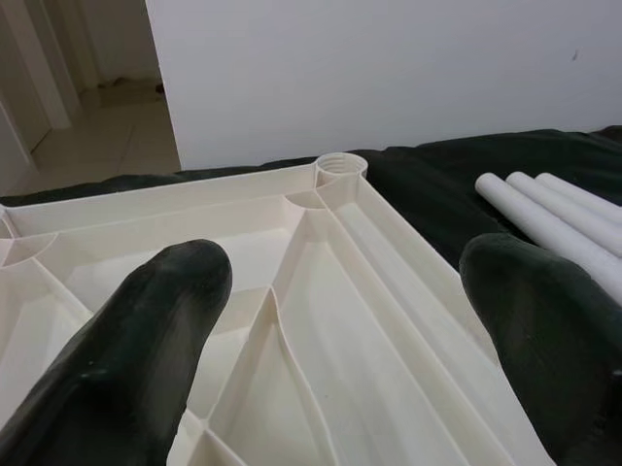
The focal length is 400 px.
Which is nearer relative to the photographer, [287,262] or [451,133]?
[287,262]

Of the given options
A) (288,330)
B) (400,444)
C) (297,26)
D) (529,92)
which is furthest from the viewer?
(529,92)

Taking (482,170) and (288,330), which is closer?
(288,330)

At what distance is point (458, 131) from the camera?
541 mm

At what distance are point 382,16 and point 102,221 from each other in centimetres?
36.1

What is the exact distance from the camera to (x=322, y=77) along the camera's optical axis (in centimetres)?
46.3

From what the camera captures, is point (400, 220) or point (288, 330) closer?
point (288, 330)

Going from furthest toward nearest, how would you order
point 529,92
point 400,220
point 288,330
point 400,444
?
point 529,92 → point 400,220 → point 288,330 → point 400,444

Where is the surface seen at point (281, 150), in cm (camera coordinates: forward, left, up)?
(50.6, 4.3, 10.1)

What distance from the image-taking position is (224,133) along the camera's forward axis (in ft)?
1.576

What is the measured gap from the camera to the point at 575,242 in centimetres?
32.7

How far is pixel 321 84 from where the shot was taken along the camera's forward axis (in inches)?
18.44

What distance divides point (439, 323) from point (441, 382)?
4.1 cm

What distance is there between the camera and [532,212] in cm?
36.9

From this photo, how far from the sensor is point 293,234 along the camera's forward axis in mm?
330

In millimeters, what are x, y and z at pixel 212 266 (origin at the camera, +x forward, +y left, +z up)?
(89, 23, -8)

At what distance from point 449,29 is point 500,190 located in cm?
20.5

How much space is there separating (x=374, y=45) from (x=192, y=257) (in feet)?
1.441

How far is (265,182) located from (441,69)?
270 millimetres

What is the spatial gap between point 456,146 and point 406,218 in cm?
18.9

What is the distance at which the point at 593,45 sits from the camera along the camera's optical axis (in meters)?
0.514

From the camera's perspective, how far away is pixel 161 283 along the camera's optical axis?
7.2cm

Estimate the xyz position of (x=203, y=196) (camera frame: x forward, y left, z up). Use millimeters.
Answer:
(383, 108, 33)
